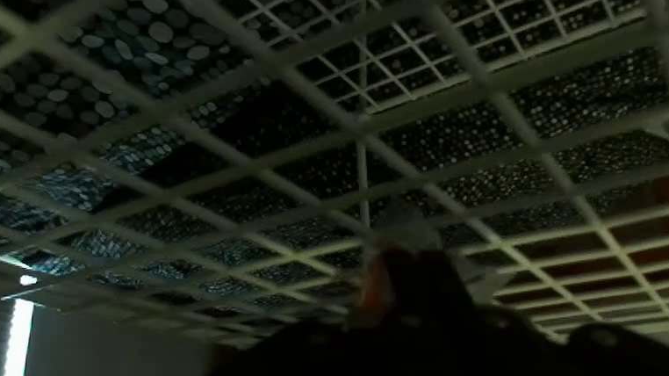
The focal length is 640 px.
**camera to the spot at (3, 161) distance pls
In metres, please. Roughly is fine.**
I'd say 0.14 m.

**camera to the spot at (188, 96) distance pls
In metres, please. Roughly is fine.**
I'd say 0.11 m.

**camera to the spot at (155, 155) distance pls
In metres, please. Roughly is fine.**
I'd say 0.14 m.

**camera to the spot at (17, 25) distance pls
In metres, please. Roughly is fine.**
I'd say 0.09 m.

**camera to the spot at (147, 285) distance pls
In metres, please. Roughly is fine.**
I'd say 0.22 m.

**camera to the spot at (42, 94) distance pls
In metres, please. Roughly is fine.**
I'd say 0.12 m.

